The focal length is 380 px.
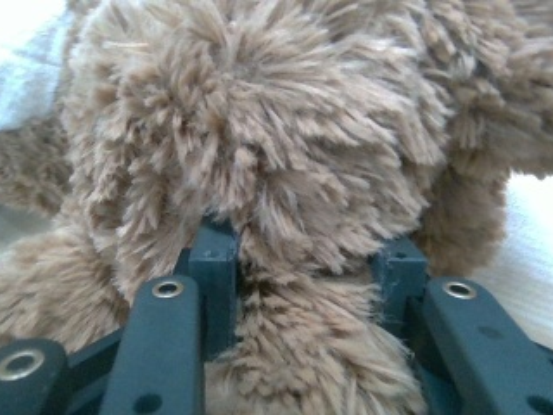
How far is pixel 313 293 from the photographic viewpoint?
0.078m

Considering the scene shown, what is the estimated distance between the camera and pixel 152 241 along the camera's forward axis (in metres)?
0.087

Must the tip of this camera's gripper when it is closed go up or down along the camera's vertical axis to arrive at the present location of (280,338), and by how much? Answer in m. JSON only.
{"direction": "down", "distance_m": 0.019}

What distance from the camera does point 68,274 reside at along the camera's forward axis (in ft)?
0.345

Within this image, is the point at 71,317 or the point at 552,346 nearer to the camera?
the point at 71,317

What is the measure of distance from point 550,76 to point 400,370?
65mm

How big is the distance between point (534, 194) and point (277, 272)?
14.3 centimetres

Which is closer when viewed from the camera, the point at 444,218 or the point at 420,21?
the point at 420,21

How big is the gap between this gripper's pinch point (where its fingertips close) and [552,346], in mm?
91

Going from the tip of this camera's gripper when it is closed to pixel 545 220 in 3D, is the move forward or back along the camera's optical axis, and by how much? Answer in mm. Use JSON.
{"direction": "forward", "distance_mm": 44}

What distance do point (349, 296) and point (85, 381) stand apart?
51 millimetres

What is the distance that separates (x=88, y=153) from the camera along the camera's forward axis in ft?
0.285

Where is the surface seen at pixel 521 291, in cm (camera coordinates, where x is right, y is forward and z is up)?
(8.6, 13.6, -3.0)

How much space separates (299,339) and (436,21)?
71 millimetres

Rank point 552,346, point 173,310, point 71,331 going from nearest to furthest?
1. point 173,310
2. point 71,331
3. point 552,346

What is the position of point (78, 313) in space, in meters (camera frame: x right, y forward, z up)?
(-0.053, 0.098, -0.029)

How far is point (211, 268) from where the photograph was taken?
0.072 m

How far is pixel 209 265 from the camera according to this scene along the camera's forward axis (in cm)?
7.2

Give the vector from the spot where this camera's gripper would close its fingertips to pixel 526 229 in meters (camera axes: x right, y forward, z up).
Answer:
(0.097, 0.042, -0.002)

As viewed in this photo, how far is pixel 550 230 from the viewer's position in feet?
0.500

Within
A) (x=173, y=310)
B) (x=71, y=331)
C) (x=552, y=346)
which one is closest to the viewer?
(x=173, y=310)

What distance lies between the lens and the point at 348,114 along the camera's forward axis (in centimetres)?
7.6

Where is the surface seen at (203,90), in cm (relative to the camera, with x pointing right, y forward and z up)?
(-1.5, 7.8, 2.4)

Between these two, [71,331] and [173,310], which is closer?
[173,310]

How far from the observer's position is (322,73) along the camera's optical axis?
76mm

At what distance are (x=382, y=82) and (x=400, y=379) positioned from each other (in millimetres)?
58
